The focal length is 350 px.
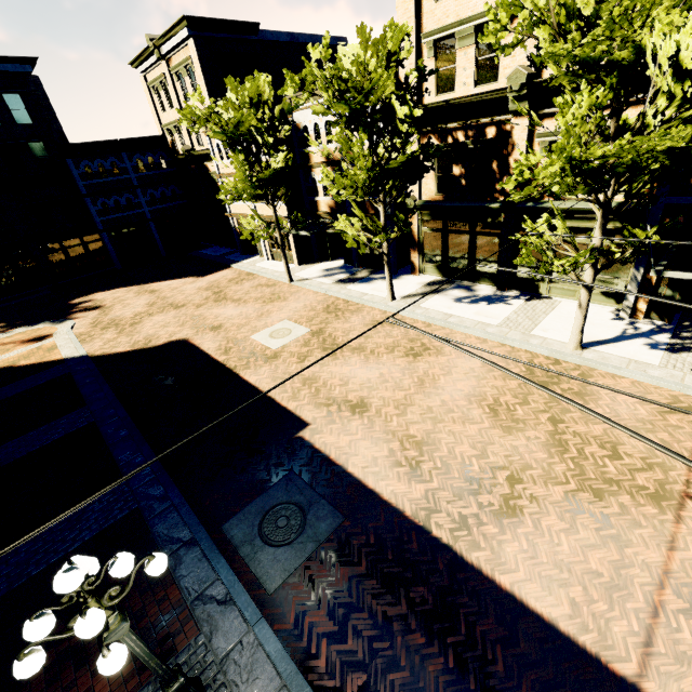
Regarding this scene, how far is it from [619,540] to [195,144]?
3459 cm

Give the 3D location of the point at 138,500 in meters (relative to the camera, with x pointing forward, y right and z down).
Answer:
(8.70, -5.21, 3.88)

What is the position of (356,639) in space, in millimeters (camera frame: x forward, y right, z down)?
(5812, 173, 4932)

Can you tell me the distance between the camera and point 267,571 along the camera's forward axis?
6930mm

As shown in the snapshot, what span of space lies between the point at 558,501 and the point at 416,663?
4.30 m

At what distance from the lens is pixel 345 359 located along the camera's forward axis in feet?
43.8

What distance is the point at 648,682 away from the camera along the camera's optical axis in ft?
16.2

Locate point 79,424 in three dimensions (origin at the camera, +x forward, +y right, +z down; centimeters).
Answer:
(1176, -906, 266)

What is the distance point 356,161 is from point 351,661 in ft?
45.7

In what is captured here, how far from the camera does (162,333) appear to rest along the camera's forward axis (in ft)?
58.2

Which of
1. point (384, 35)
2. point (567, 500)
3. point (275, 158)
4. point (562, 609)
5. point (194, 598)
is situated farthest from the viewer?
point (275, 158)

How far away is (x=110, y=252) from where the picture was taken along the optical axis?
3047 cm

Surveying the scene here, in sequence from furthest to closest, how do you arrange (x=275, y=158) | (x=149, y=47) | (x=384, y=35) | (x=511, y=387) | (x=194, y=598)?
(x=149, y=47), (x=275, y=158), (x=384, y=35), (x=511, y=387), (x=194, y=598)

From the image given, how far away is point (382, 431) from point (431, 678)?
17.2 feet

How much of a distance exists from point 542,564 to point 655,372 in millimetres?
7494

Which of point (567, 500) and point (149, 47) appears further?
point (149, 47)

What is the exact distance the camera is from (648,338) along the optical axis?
1171 cm

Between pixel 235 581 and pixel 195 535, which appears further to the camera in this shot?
pixel 195 535

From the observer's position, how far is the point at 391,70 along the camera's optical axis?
10992 millimetres

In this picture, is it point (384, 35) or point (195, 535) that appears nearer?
point (195, 535)

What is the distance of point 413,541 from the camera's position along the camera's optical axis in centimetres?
709

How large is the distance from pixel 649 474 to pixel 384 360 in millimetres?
7809

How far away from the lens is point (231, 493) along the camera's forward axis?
8.68 metres
